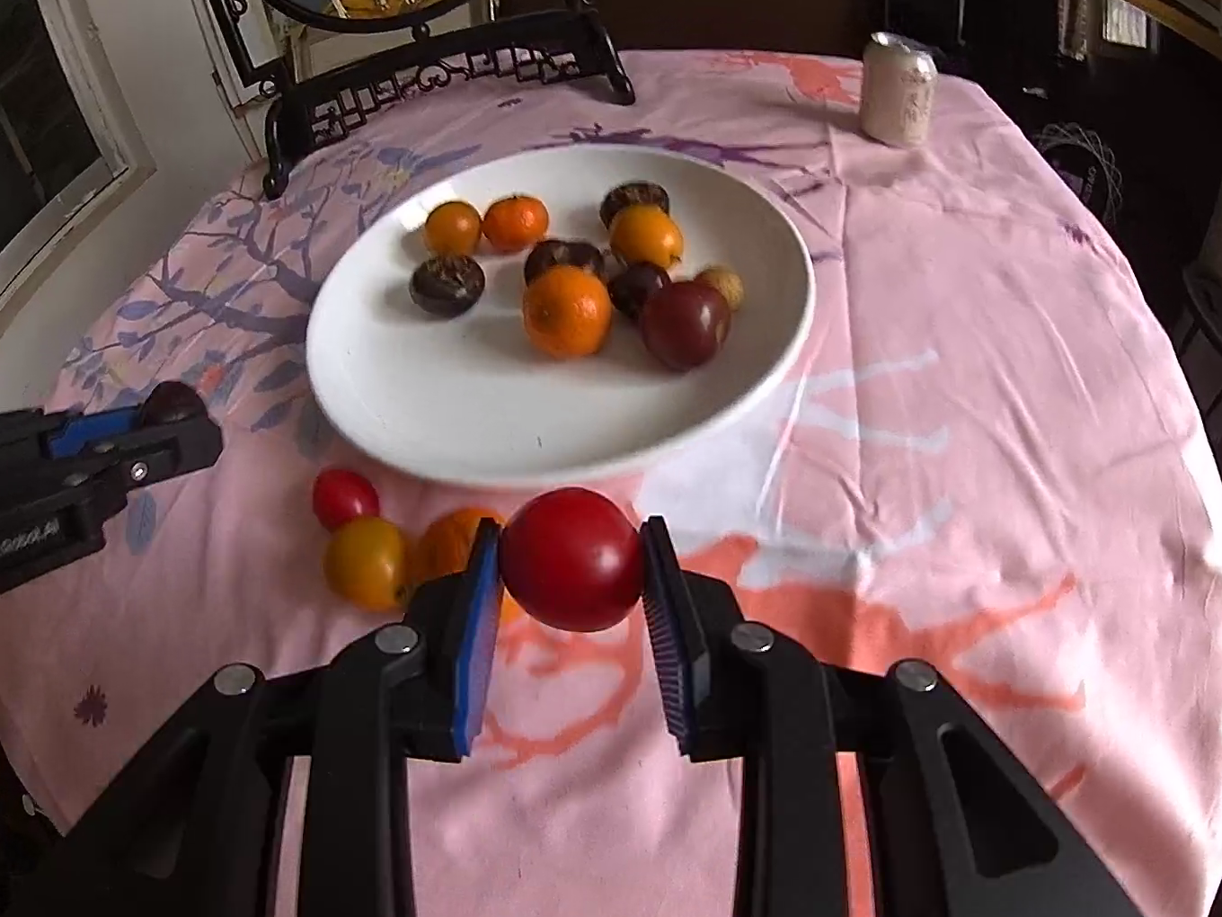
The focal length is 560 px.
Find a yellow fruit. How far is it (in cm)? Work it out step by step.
Position in the image: (640, 235)
Edges: (610, 229), (683, 241)
Size in pixels = √((683 - 610)² + (241 - 229)²) = 74 px
Physical size ≈ 3.8 cm
Distance = focal length × physical size / size in pixels = 560 × 3.8 / 74 = 28.8 cm
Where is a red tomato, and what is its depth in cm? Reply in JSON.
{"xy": [571, 552], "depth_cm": 10.5}
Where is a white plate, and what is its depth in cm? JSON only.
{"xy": [460, 402], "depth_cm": 25.3}
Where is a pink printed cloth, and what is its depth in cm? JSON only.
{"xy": [979, 479], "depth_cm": 18.6}
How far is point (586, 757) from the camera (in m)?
0.154
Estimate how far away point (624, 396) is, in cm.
24.1
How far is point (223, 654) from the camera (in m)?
0.187
